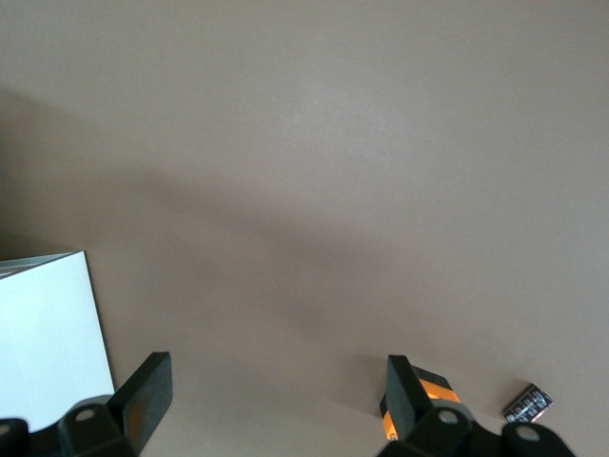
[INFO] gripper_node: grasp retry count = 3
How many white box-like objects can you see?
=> There is one white box-like object.
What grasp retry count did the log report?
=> The log reported a grasp retry count of 3.
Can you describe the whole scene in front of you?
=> A plain greyish-beige surface fills most of the view, with soft shadows across it. A white box-like object sits at the left edge, and black gripper jaws reach in from the bottom. Near the right jaw are an orange and black object and a small dark item with pale markings.
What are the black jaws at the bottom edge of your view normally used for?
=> Gripping and holding objects.
Where along the depth axis is the spot near (526, 403), counting from the camera? Use inches. Roughly is fine.
=> 19 inches
